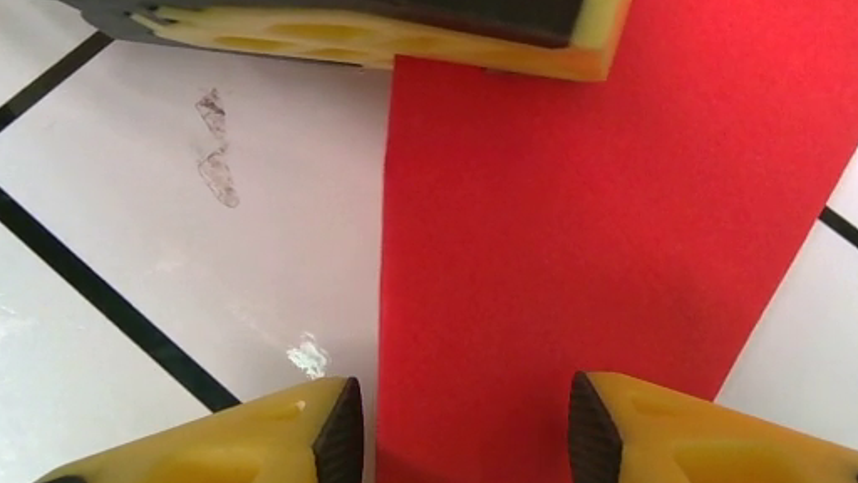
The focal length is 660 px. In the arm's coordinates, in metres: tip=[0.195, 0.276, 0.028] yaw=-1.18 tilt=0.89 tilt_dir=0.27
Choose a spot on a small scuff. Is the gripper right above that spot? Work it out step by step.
Small scuff: pixel (218, 155)
Going straight down, the gripper lands at: (455, 416)
Offset right in the image: about -0.043 m
Offset up in the image: about 0.045 m
Image right, in the arm's axes = (cos(yaw), sin(yaw)) = (cos(-1.18), sin(-1.18)) = (0.381, -0.925)
Image up, in the arm's axes = (-sin(yaw), cos(yaw)) = (0.925, 0.381)
Move = offset right * image right + offset up * image up = -0.043 * (0.381, -0.925) + 0.045 * (0.925, 0.381) = (0.025, 0.057) m
New position = tip + move = (0.195, 0.276) + (0.025, 0.057) = (0.220, 0.333) m
Length of the move = sqrt(0.025^2 + 0.057^2) = 0.062 m
Lined up (within 0.02 m)? 0.062 >= 0.02, so no
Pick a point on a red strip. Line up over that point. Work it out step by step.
Red strip: pixel (639, 143)
Going straight down, the gripper lands at: (455, 416)
Offset right in the image: about 0.035 m
Offset up in the image: about 0.047 m
Image right, in the arm's axes = (cos(yaw), sin(yaw)) = (cos(-1.18), sin(-1.18)) = (0.381, -0.925)
Image up, in the arm's axes = (-sin(yaw), cos(yaw)) = (0.925, 0.381)
Move = offset right * image right + offset up * image up = 0.035 * (0.381, -0.925) + 0.047 * (0.925, 0.381) = (0.057, -0.014) m
New position = tip + move = (0.195, 0.276) + (0.057, -0.014) = (0.252, 0.262) m
Length of the move = sqrt(0.057^2 + (-0.014)^2) = 0.059 m
Lined up before moving (within 0.02 m)? 0.059 >= 0.02, so no
